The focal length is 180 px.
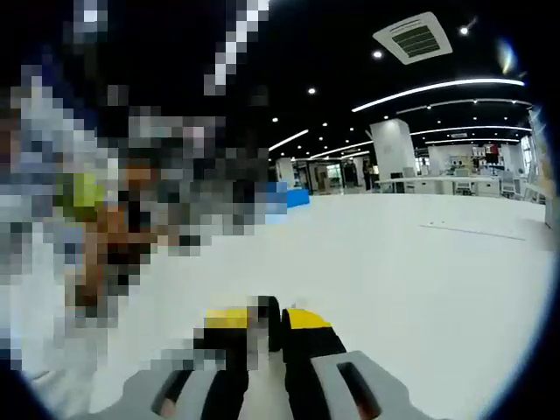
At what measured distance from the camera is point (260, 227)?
61.3 cm

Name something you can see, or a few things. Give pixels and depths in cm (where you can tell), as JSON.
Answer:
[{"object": "small dark cap", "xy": [273, 313]}, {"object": "white table", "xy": [420, 262], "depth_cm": 18.9}]

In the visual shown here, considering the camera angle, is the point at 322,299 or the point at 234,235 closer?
the point at 322,299

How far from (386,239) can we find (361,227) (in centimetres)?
11.6

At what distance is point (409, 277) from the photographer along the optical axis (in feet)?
0.556

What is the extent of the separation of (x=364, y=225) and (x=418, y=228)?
0.146 metres

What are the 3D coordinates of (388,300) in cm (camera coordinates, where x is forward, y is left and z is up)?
(14.7, -11.8, -8.3)

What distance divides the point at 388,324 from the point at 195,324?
19.2 cm

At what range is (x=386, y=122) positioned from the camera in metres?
4.655

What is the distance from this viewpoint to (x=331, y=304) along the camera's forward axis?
0.557 ft

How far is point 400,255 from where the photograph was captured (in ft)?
0.748

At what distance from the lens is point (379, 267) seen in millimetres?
217

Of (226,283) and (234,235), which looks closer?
(226,283)

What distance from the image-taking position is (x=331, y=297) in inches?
7.22

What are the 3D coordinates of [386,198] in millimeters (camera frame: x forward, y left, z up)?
(809, -585, 108)

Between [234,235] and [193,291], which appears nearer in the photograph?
[193,291]

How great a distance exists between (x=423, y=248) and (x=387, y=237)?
0.306 feet

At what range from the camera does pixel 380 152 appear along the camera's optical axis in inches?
204.14
